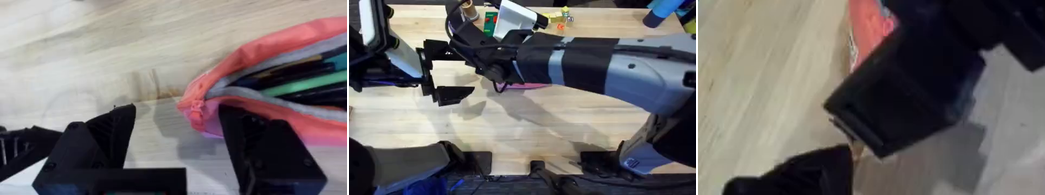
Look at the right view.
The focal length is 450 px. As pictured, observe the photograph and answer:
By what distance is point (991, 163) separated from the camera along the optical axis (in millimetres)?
341

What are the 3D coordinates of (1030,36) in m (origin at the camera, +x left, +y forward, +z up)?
(-0.060, 0.177, 0.023)

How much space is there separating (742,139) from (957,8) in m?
0.235

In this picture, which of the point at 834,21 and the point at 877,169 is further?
the point at 834,21

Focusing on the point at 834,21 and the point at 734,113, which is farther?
the point at 834,21

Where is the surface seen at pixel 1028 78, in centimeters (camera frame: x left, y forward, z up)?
(-12.5, 37.1, 1.4)

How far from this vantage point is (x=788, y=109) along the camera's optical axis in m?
0.373

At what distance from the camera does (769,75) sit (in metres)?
0.389

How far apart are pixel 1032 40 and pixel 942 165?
0.180m

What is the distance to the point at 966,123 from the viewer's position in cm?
35.7

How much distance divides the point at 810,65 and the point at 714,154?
0.109m

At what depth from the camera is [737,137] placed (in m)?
0.364

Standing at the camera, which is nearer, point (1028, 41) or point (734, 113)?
point (1028, 41)

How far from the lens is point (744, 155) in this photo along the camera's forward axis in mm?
357

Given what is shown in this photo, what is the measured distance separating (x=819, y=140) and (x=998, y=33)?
206 mm

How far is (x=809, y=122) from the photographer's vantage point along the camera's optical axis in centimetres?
36.6

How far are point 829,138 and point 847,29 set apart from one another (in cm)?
10.5

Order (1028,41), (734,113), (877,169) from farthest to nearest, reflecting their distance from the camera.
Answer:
(734,113) > (877,169) > (1028,41)

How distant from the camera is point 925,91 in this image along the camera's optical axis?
0.181 meters

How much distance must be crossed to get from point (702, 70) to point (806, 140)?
4.74 inches

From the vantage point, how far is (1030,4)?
17.9 centimetres

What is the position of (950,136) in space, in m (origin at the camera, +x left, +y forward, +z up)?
(-0.061, 0.353, -0.030)

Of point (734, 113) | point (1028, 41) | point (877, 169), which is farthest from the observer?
point (734, 113)
